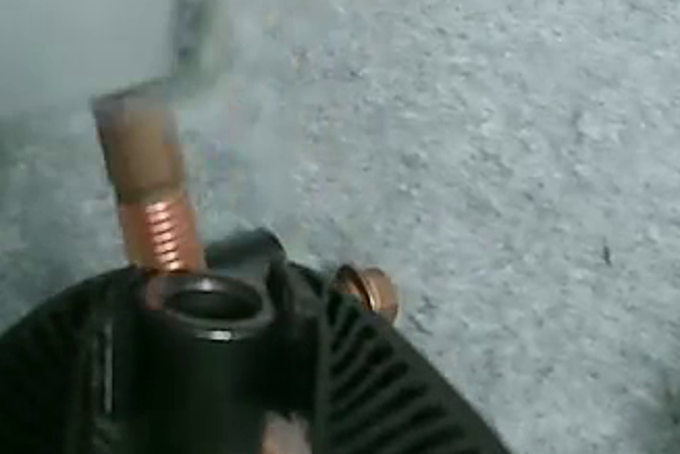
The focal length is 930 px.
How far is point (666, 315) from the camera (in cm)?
26.7
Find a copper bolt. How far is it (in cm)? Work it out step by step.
Position in the image: (383, 292)
Opposite edges: (340, 267), (397, 304)
Size in the image = sqrt((397 - 340)^2 + (304 - 267)^2) = 68 px
True size: about 1.7 cm
Depth = focal length * true size / size in the image = 930 * 1.7 / 68 = 23.2 cm
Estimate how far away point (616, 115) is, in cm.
33.0
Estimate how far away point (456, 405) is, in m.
0.098
